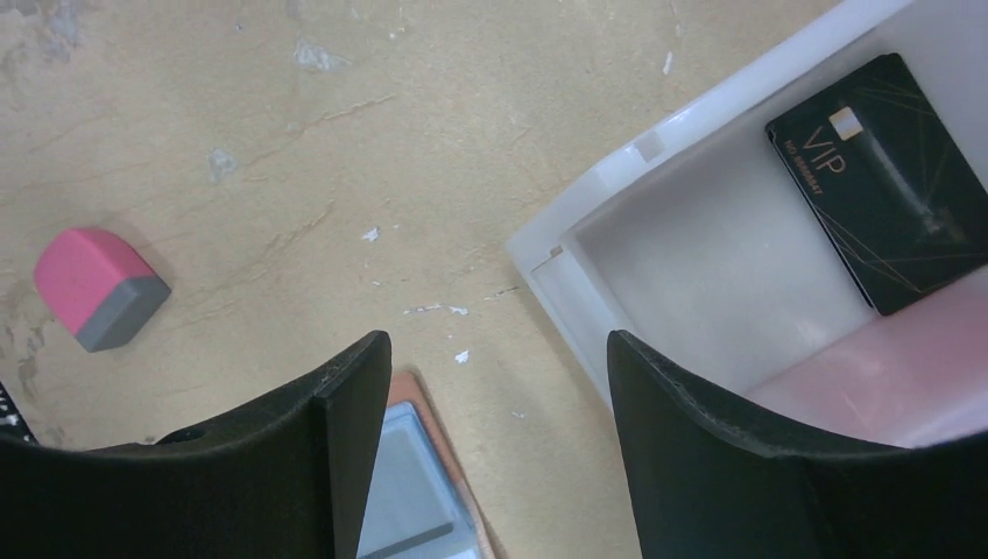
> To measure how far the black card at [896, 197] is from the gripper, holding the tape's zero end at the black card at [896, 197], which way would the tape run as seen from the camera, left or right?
left
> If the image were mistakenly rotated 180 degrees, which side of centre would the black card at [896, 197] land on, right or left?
left
